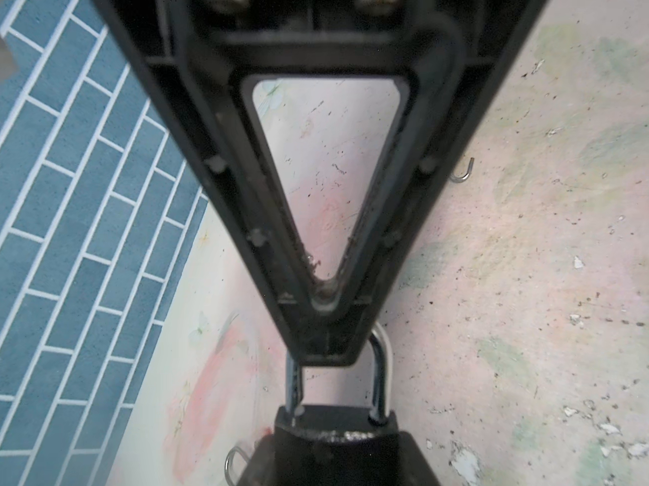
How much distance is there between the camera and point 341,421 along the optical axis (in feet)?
0.281

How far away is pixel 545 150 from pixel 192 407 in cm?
43.1

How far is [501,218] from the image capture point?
0.757ft

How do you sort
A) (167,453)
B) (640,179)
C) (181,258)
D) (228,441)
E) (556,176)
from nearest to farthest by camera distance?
1. (640,179)
2. (556,176)
3. (228,441)
4. (167,453)
5. (181,258)

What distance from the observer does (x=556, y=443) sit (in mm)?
168

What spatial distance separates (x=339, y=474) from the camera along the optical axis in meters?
0.081

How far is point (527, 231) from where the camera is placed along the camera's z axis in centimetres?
21.6

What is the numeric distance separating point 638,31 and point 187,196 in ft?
1.911

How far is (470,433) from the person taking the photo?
0.642 ft

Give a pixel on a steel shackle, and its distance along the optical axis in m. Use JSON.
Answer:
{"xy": [380, 377], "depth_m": 0.092}

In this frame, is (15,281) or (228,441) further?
(15,281)

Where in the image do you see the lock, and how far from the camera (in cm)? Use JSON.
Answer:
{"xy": [338, 422], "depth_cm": 8.6}

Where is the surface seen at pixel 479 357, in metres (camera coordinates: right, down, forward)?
(0.099, 0.069, 0.207)

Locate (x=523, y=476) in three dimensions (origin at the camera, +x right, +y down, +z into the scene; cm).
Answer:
(10.7, 11.7, 17.2)

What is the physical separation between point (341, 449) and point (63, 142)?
0.560 metres

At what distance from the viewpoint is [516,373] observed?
7.51 inches

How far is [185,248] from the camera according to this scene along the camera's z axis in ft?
1.938

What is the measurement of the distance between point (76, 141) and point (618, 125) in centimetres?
60.0

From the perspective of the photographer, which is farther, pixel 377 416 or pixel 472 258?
pixel 472 258
